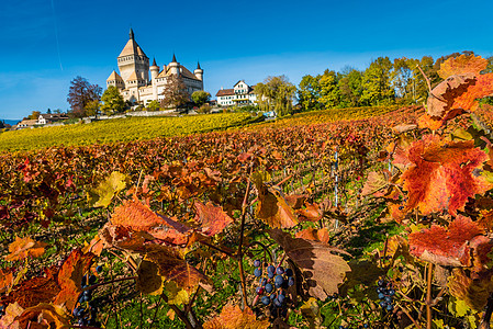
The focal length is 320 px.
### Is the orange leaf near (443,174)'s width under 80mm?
No

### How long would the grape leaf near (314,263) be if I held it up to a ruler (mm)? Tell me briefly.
154mm or so.

